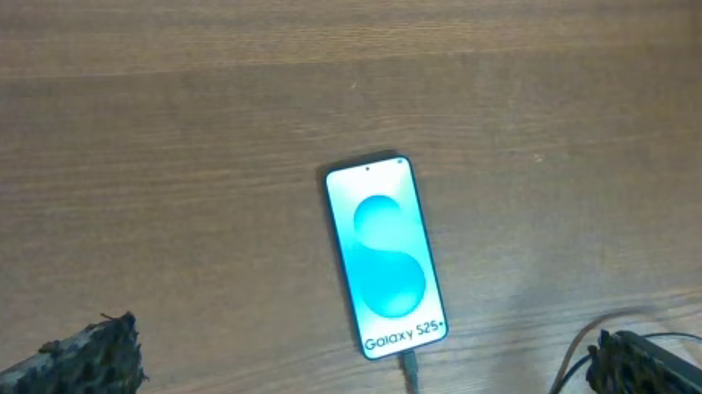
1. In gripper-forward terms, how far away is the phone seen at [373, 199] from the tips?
Close to 29.2 cm.
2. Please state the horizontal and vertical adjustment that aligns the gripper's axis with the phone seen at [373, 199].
It's 0.3 cm left and 12.4 cm down.
